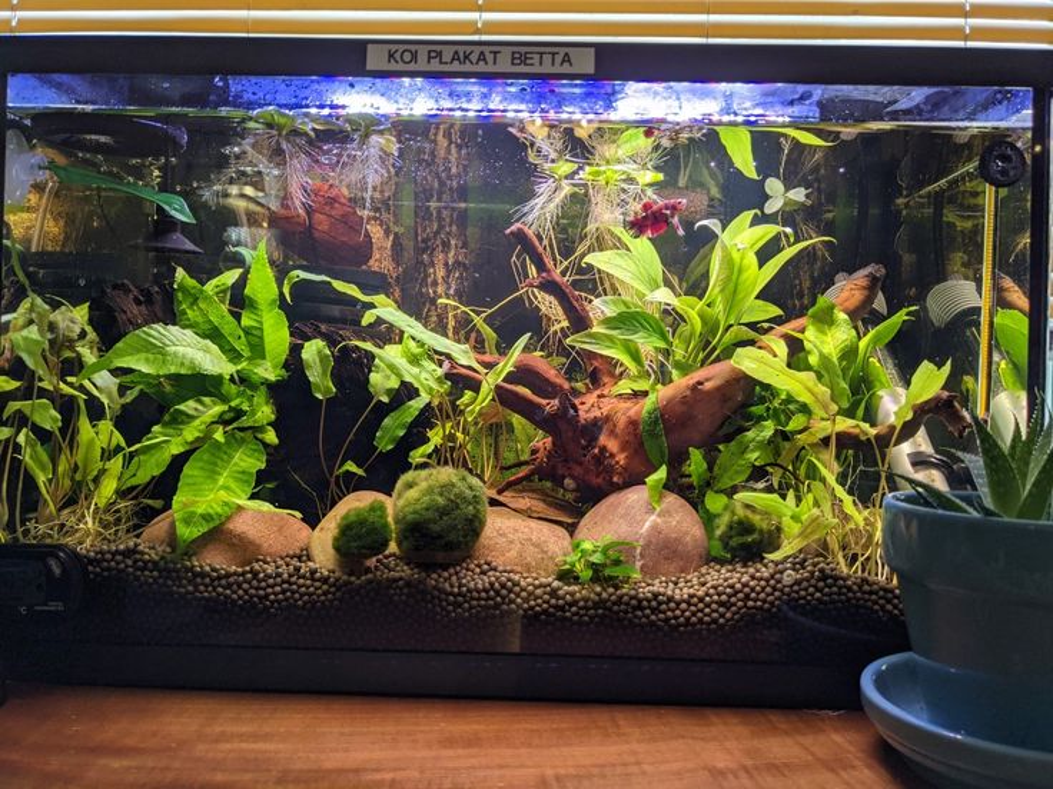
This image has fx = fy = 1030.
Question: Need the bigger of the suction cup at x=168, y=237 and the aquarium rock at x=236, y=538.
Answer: The aquarium rock is bigger in reality.

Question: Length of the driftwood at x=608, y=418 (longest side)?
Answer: Looks like 294 mm.

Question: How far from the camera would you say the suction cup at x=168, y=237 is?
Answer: It's 585 mm away.

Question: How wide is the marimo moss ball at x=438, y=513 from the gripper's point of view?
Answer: Probably around 51 mm.

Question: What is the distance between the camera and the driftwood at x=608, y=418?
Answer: Somewhere near 603 mm.

